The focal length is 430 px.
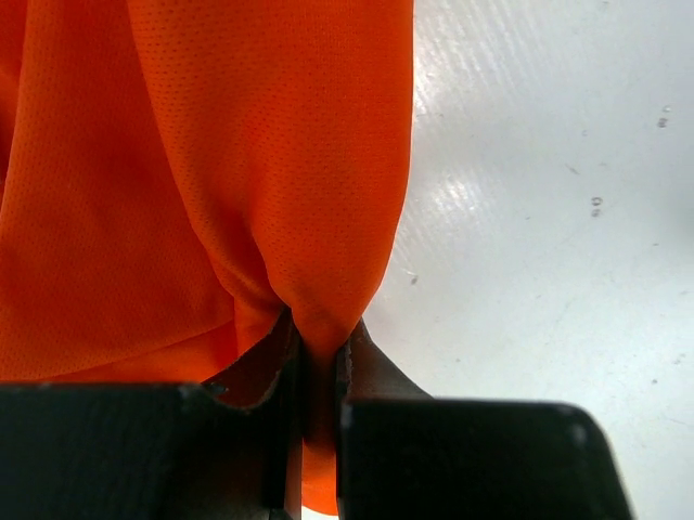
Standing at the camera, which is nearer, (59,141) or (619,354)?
(59,141)

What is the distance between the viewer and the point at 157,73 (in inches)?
4.25

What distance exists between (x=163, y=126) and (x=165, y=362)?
8.3 centimetres

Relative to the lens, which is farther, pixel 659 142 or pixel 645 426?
pixel 645 426

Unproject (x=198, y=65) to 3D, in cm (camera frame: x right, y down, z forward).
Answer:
(-3.6, -4.9, 10.5)

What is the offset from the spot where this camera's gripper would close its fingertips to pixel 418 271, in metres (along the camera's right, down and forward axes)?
(0.035, -0.014, 0.020)

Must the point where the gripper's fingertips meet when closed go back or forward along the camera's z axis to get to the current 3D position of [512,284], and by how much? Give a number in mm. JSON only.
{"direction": "forward", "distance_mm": 33}

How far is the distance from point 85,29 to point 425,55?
0.100 m

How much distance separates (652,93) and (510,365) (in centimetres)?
12.7

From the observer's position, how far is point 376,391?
7.5cm

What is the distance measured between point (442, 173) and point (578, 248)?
7.5 centimetres

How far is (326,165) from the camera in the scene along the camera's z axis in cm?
10.9

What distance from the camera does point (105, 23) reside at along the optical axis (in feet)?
0.370

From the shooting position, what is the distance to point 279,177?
11.2 cm

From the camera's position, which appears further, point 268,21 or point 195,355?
point 195,355

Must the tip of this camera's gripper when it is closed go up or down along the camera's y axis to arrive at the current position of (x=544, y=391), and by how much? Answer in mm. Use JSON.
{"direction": "down", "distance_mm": 47}

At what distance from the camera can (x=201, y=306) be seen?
0.145 m

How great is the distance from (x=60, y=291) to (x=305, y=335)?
80 millimetres

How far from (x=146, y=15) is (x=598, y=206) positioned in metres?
0.176

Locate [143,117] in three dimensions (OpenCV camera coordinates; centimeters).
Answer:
(-5.9, -4.2, 12.3)

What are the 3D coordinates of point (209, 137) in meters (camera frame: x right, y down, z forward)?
(-0.037, -0.034, 0.114)

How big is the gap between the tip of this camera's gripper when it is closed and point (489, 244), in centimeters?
7.3

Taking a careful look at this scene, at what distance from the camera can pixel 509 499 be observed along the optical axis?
0.031 meters

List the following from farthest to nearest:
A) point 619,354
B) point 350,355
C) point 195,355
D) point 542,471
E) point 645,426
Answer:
point 645,426, point 619,354, point 195,355, point 350,355, point 542,471

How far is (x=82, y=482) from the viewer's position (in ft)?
0.098

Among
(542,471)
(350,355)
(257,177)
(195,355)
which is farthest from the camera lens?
(195,355)

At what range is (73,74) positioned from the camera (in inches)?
4.49
